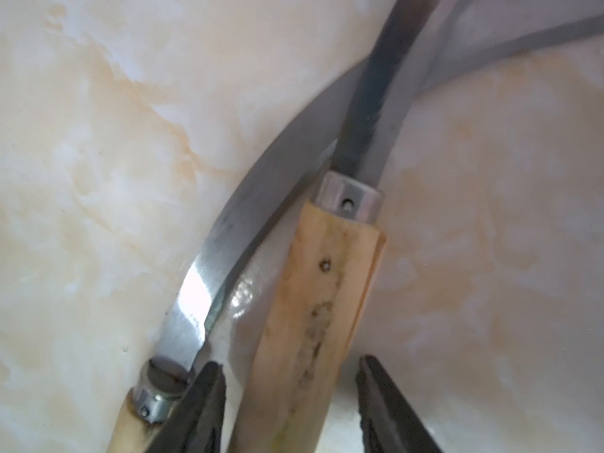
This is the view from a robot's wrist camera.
What translation, sideways and vertical only, points the jaws at the wooden handle at column 336, row 249? No need to be exact.
=> right: 10 mm, then up: 44 mm
Give me the depth of the wooden handle at column 336, row 249. No need to be exact.
=> ~75 mm
